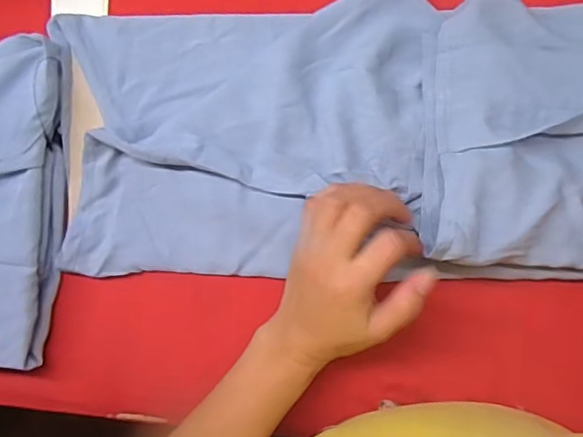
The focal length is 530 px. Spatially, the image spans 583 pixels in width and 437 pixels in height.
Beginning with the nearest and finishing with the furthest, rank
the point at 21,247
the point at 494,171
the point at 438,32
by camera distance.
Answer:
1. the point at 494,171
2. the point at 438,32
3. the point at 21,247

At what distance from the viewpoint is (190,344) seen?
0.45m

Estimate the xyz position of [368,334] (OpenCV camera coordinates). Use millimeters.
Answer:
(51, 76, 336)

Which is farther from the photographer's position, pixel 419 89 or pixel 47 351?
pixel 47 351

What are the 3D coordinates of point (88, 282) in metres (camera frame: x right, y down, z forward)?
(-0.161, 0.054, 0.451)

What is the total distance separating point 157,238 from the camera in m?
0.44

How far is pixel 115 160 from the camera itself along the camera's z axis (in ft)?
1.45

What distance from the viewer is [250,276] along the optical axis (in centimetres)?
42.4

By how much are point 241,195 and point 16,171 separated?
17.3 cm

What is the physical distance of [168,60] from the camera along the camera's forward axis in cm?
44.3

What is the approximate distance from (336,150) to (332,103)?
0.04 metres

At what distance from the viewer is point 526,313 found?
379mm

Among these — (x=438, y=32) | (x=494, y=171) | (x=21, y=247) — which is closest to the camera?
(x=494, y=171)

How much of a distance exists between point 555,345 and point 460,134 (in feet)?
0.57

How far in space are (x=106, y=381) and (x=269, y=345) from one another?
172 mm

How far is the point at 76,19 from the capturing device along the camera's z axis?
46.0 centimetres

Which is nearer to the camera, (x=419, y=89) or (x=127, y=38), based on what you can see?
(x=419, y=89)

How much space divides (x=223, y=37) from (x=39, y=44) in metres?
0.14

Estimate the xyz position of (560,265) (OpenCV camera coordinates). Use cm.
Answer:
(19.2, 3.4, 35.5)

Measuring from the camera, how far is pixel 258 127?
0.41 metres

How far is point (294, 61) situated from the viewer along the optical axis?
41.1cm

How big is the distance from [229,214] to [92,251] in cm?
11.7
